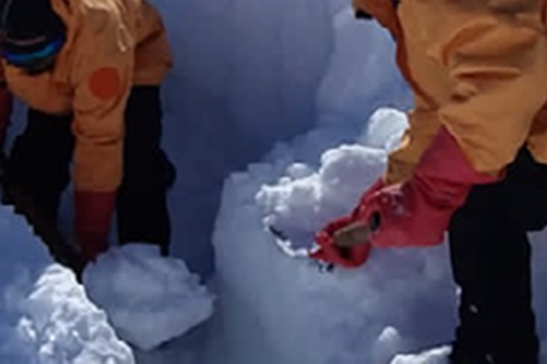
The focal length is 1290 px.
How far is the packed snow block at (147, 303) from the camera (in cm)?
343.4
